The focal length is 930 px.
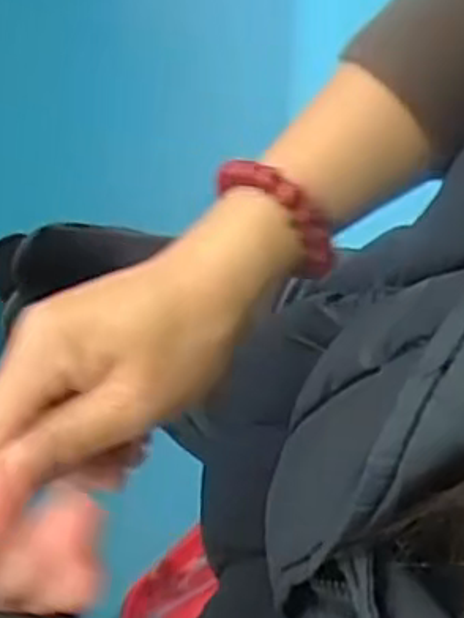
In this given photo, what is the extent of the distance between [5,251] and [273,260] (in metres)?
0.78

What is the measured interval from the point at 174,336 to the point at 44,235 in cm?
36.6

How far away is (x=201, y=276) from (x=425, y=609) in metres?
0.16

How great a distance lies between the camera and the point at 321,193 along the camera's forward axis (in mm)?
361

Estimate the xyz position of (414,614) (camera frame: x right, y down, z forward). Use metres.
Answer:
(0.036, 0.060, 0.190)

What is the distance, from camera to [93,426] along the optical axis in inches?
12.20

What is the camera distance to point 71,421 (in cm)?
30.9

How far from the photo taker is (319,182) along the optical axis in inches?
14.15

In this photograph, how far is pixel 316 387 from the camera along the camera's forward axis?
26.5cm

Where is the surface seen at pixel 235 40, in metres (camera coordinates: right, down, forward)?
(0.007, -0.558, 1.920)

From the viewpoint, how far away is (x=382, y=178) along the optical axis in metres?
0.36

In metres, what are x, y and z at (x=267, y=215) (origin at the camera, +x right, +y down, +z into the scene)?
(0.012, -0.034, 0.333)

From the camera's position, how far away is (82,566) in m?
0.22

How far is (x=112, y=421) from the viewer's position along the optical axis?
311 mm

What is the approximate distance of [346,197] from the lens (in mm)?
363
